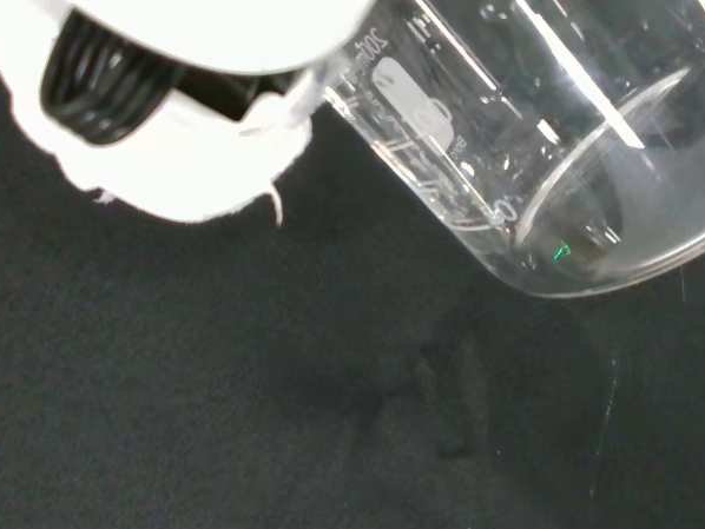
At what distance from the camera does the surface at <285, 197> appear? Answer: About 0.251 m
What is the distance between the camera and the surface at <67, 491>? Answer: About 0.252 m
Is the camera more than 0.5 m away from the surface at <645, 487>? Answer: No
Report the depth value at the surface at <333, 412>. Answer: About 0.265 m
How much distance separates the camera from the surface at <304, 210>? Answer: About 0.253 m
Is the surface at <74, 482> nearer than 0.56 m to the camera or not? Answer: Yes
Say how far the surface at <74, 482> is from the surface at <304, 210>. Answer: About 0.124 m
